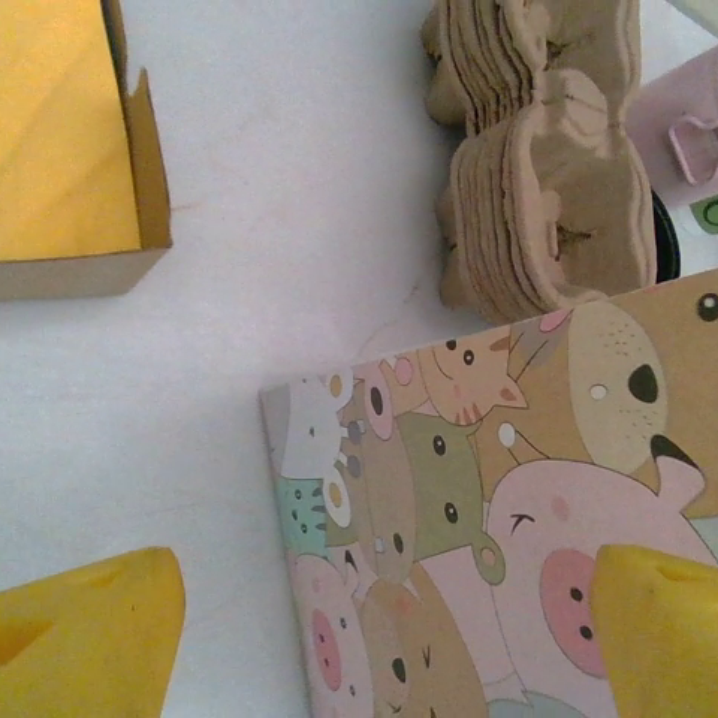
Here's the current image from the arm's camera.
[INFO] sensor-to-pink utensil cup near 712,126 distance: 346 millimetres
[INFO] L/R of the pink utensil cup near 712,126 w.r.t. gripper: right
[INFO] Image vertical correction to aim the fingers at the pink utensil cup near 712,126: up
